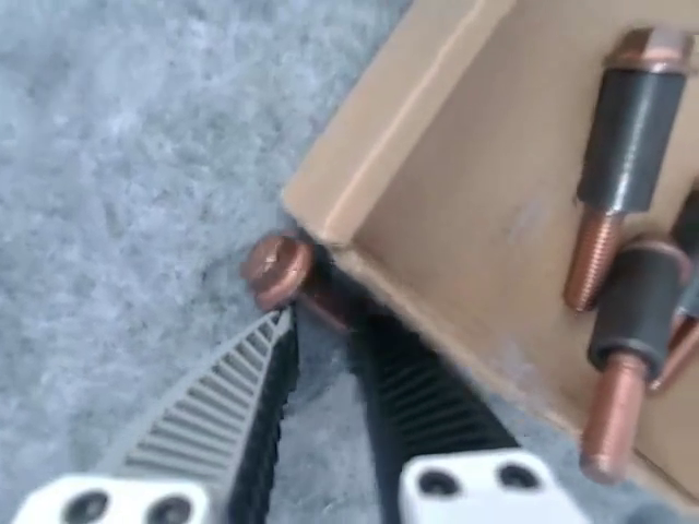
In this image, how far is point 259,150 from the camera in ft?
0.353

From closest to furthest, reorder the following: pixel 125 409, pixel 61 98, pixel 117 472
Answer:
pixel 117 472, pixel 61 98, pixel 125 409

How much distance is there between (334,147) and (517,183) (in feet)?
0.187

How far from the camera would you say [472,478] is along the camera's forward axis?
72 millimetres

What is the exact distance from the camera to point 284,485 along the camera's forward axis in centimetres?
13.4

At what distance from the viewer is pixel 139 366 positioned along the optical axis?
114 mm

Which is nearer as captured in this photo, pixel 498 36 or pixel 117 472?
pixel 117 472

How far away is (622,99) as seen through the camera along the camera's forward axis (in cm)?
11.7

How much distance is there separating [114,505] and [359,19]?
10.0 centimetres

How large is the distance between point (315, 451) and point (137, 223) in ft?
0.247

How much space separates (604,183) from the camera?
124mm

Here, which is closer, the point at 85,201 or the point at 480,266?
the point at 85,201

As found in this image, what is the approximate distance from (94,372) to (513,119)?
115 mm

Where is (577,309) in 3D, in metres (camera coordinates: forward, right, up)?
(0.141, 0.065, -0.013)

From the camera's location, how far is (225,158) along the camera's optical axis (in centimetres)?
10.6

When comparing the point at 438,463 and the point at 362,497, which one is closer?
the point at 438,463

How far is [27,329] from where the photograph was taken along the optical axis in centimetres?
10.5

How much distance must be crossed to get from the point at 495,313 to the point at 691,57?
0.246 feet

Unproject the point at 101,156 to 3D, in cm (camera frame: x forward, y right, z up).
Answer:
(10.0, -5.0, 2.1)

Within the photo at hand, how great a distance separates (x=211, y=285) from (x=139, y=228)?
20 mm

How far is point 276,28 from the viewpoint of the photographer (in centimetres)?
10.2

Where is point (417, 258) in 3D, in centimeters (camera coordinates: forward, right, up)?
(12.5, 1.8, 0.1)

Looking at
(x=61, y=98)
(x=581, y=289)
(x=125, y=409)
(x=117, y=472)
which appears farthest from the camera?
(x=581, y=289)
